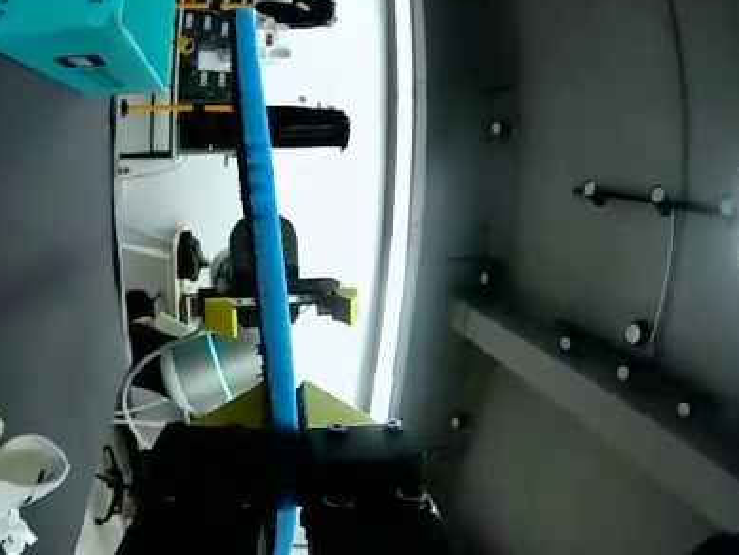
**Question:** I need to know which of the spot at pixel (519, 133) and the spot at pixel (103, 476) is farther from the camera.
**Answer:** spot at pixel (519, 133)

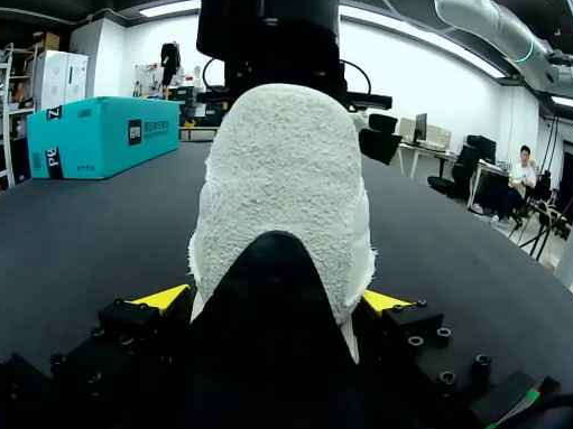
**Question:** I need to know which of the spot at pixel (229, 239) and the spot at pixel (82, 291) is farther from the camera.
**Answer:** spot at pixel (82, 291)

